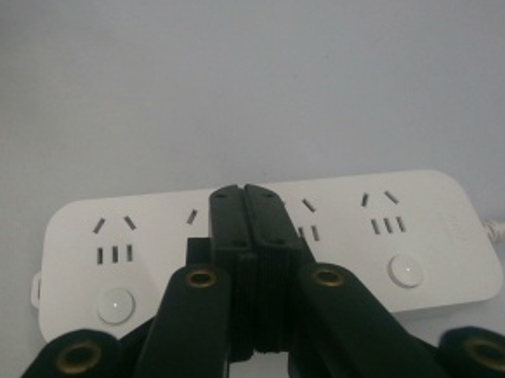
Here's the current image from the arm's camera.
Question: If a marble started at the power strip and rolled straight toward the left edge of the photo, would it cross the photo's centre line?
Answer: yes

Question: To close the gap between the power strip and the round button at pixel (115, 306) by moving only the round button at pixel (115, 306), which way should the arm slide it in the image, right or left?
Answer: right

